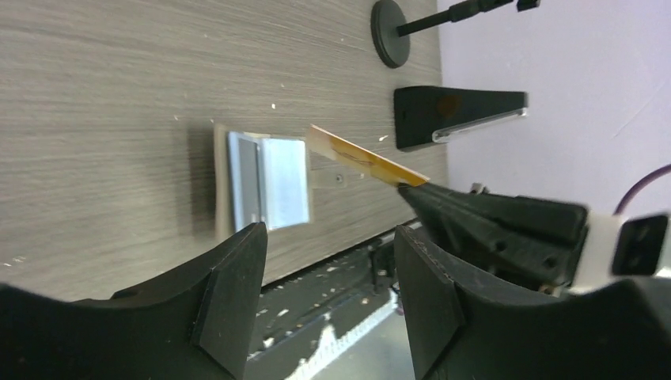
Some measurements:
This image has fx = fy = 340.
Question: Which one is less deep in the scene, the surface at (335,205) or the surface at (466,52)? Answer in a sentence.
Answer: Of the surface at (335,205) and the surface at (466,52), the camera is closer to the surface at (335,205).

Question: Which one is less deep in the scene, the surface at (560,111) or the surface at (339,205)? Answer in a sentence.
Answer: Of the surface at (560,111) and the surface at (339,205), the camera is closer to the surface at (339,205).

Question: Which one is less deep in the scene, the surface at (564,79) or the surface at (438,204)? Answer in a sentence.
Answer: Of the surface at (564,79) and the surface at (438,204), the camera is closer to the surface at (438,204).

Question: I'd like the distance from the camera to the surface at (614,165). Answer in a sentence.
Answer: The surface at (614,165) has a depth from the camera of 628 millimeters.

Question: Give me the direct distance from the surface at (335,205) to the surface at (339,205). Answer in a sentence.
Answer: The surface at (335,205) and the surface at (339,205) sit about 8 millimeters from each other.

